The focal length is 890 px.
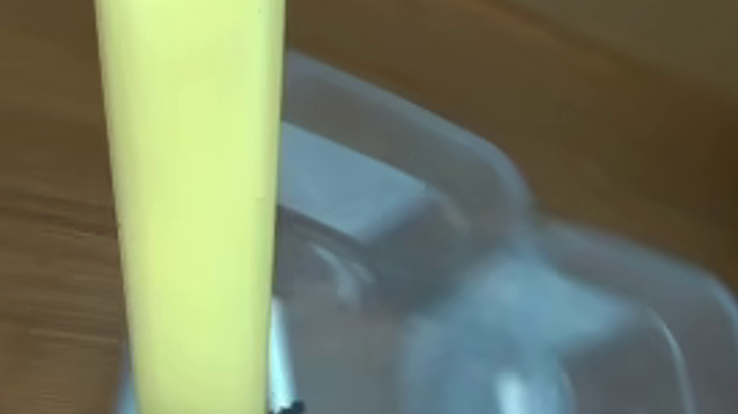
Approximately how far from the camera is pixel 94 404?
33.5 cm

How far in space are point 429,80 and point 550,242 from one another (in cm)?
17.4

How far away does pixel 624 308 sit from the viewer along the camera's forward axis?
0.449 m

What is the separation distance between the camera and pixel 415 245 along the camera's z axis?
422mm

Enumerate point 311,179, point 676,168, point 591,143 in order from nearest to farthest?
1. point 311,179
2. point 591,143
3. point 676,168

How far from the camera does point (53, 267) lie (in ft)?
1.131

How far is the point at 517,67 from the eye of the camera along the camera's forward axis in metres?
0.591

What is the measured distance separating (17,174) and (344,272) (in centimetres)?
16.2

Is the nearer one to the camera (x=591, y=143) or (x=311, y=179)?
(x=311, y=179)

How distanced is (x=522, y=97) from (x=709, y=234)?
0.166 meters

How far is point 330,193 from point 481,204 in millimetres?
66

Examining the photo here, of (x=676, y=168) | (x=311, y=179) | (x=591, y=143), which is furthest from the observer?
(x=676, y=168)

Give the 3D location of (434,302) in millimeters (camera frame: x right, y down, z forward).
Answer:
(29, 46, 443)

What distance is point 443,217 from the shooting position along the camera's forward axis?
404 millimetres

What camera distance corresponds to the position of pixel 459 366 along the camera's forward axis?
0.450 meters

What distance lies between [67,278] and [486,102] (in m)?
0.298

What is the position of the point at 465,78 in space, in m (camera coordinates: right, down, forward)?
(0.055, -0.078, 0.554)

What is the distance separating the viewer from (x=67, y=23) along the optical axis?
1.293 ft

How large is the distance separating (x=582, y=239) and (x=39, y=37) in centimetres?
25.3

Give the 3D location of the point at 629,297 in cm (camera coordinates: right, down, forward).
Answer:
(11.7, 4.1, 44.1)

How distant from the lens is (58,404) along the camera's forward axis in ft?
1.069
